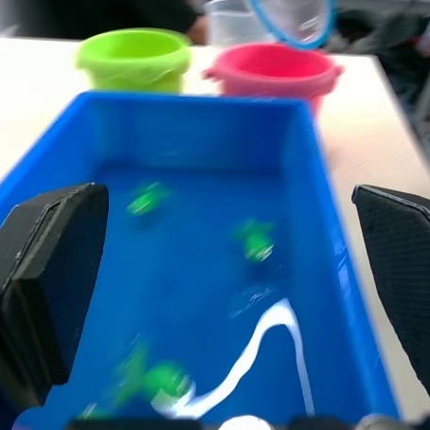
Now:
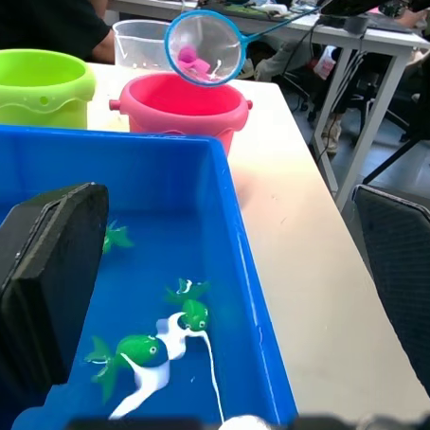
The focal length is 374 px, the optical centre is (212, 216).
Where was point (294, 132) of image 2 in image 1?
[388, 103]
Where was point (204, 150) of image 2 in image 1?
[290, 112]
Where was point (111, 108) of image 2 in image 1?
[204, 77]
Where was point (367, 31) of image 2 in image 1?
out of view
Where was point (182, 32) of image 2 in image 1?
[273, 0]
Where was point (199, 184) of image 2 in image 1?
[285, 145]
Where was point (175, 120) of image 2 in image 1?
[264, 84]
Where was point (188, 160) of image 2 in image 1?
[275, 122]
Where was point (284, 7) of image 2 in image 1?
out of view
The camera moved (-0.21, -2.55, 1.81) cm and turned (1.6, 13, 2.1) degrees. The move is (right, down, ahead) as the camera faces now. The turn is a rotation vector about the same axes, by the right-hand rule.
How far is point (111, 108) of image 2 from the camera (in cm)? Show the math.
In image 1: (204, 77)
Lens distortion: small
Corrected for the turn = (204, 77) rotated by (-1.6, -13, -2.1) degrees = (113, 86)
Disparity in y = 86 − 108 = -22 px
Pixels from centre = 86 − 216 = -130 px
Depth = (focal length × move down − pixels from centre × move ahead) ÷ disparity = (374 × (-2.55) − (-130) × 1.81) ÷ (-22) = (-953.7 − (-235.3)) ÷ (-22) = -718.4 ÷ (-22) = 32.7 cm
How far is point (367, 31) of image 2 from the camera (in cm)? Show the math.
In image 1: out of view, so can't triangulate
Depth by eye ≈ 112.4 cm
